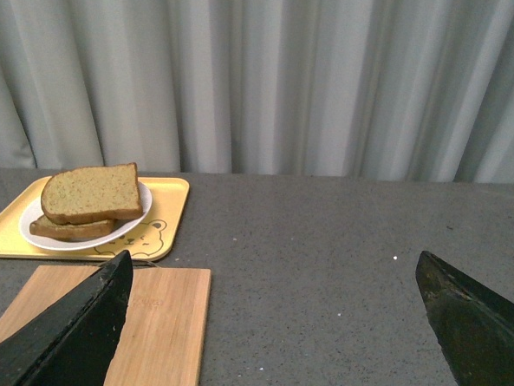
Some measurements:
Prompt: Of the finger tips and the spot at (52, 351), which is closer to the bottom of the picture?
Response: the spot at (52, 351)

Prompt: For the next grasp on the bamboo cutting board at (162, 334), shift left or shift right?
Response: left

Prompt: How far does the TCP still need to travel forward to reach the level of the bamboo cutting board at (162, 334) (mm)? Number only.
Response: 164

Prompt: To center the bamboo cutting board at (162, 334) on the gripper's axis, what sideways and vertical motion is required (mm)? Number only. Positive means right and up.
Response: [-91, -260]

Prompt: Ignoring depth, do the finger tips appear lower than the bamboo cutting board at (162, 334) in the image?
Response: no

